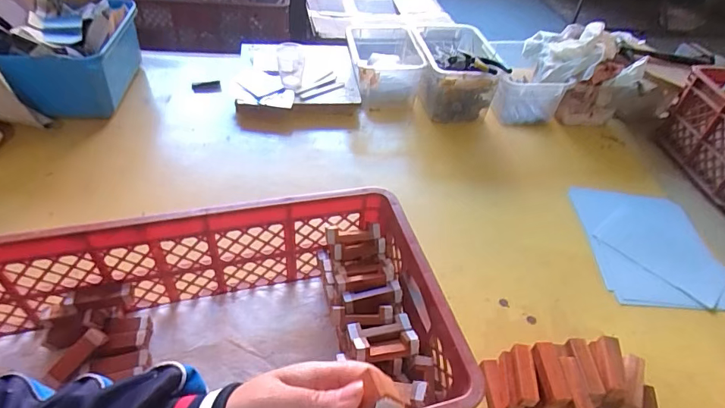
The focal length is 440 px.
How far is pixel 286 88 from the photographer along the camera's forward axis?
1043 mm

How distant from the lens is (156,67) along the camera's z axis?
1.106 metres

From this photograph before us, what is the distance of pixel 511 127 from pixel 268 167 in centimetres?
60.1

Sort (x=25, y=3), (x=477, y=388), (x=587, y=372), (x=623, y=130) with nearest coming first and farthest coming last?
1. (x=477, y=388)
2. (x=587, y=372)
3. (x=25, y=3)
4. (x=623, y=130)

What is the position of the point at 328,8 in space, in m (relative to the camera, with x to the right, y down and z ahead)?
(-0.146, -0.850, 1.937)

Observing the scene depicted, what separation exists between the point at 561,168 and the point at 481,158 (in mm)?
178

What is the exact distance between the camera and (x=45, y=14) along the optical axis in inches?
37.98

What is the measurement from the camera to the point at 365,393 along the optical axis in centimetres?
24.5

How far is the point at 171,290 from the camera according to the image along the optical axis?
2.093 ft

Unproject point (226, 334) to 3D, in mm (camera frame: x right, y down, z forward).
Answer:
(-191, 183, 620)

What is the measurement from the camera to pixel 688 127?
1.011 metres

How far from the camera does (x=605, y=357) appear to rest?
0.567 metres

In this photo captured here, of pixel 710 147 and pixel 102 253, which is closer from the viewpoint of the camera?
pixel 102 253

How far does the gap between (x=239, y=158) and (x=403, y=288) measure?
1.633 feet

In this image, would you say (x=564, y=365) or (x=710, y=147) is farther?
(x=710, y=147)

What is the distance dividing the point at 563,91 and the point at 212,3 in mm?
1122

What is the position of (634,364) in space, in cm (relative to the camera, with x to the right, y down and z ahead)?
(36.7, 21.6, 58.3)

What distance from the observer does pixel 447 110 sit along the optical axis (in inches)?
41.90

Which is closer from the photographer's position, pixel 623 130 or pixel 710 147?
pixel 710 147

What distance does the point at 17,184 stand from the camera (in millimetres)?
816

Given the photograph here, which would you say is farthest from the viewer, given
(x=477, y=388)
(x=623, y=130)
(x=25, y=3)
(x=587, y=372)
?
(x=623, y=130)

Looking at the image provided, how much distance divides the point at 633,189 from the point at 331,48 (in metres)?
0.815

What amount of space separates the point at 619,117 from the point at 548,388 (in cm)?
88.9
